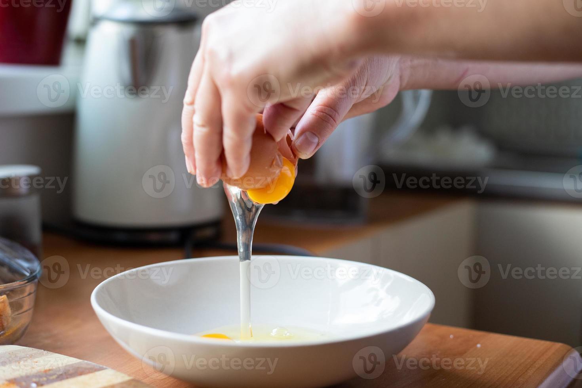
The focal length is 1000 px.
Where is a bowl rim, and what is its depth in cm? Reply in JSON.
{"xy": [249, 345], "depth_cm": 56.5}
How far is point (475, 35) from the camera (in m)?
0.552
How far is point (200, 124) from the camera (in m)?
0.617
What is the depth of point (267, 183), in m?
0.662
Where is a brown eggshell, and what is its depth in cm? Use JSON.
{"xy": [259, 162], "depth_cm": 64.7}
